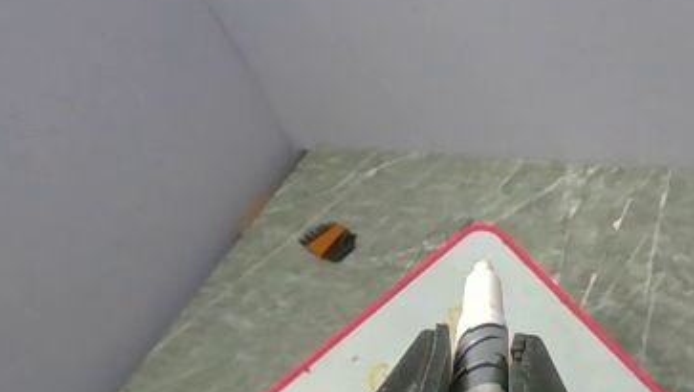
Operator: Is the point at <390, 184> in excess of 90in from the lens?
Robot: Nope.
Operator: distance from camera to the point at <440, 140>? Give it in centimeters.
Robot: 106.9cm.
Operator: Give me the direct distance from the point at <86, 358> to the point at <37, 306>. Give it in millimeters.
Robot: 90mm.
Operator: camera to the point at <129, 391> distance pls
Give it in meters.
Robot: 1.010m.
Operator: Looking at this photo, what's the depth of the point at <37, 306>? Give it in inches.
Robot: 38.5in.
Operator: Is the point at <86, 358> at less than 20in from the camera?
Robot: Nope.
